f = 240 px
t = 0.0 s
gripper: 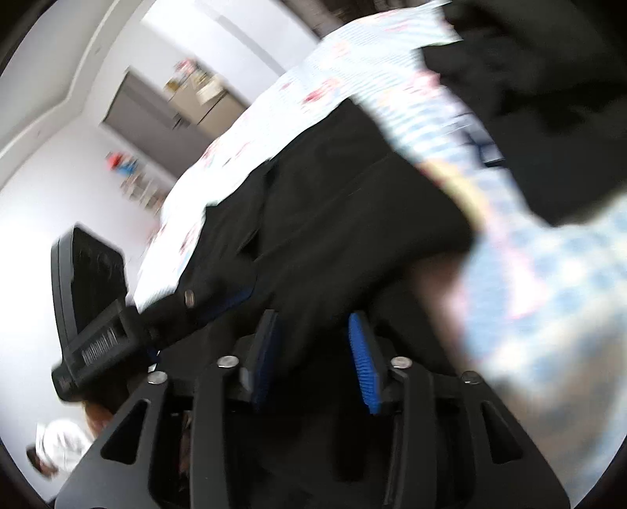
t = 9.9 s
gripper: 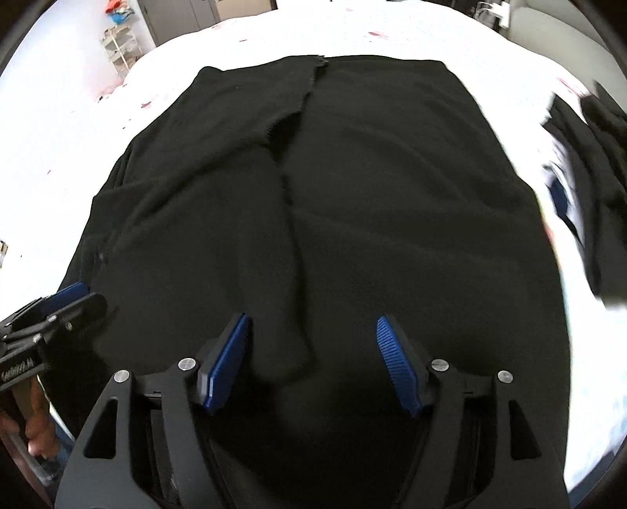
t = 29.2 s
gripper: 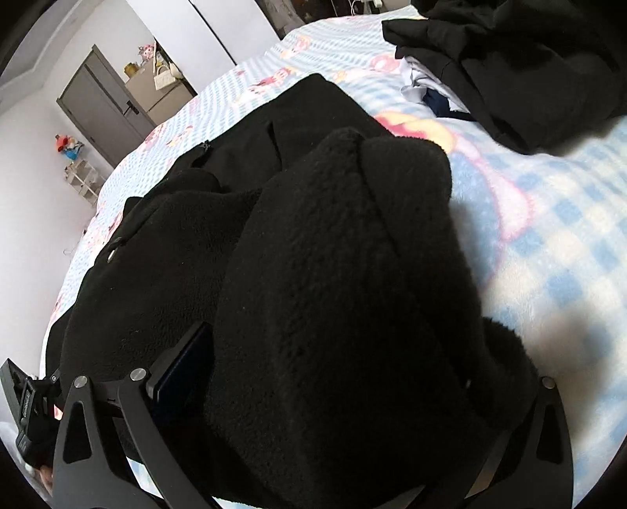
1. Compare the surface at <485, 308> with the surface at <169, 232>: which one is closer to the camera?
the surface at <485, 308>
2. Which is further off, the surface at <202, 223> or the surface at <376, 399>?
the surface at <202, 223>
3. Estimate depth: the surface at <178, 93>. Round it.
141cm
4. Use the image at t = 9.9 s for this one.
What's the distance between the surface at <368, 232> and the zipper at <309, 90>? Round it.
19cm
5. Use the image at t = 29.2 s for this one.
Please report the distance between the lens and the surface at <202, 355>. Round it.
9cm
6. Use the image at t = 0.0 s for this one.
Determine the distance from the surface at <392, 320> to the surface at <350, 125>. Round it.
29cm
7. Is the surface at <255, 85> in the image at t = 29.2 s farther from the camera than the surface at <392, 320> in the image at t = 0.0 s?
yes
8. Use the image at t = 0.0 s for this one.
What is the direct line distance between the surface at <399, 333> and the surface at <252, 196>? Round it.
32cm
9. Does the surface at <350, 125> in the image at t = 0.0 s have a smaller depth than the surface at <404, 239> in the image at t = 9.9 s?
no
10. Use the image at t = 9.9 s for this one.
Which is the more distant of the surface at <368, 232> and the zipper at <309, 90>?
the zipper at <309, 90>
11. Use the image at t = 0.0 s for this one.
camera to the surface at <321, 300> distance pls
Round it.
18cm
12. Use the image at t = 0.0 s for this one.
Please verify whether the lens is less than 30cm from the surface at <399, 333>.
yes
